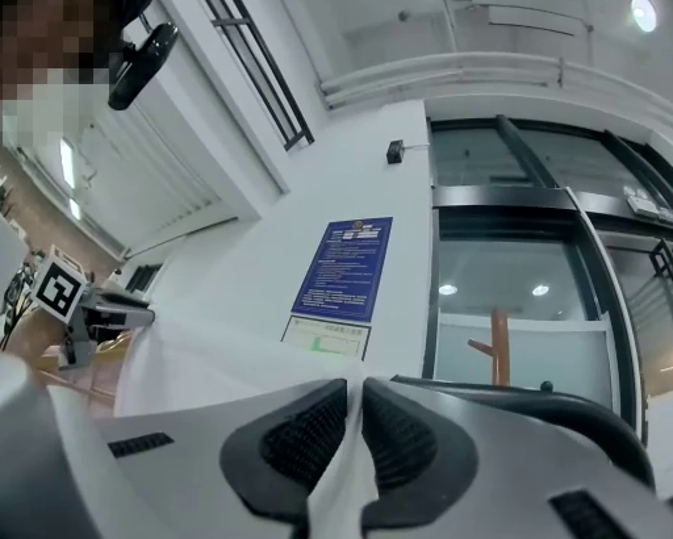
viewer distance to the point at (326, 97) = 245.4 centimeters
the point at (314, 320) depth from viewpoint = 63.9 centimeters
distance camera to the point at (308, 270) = 79.4 centimeters
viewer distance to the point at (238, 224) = 143.5 centimeters
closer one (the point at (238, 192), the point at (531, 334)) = The point at (531, 334)
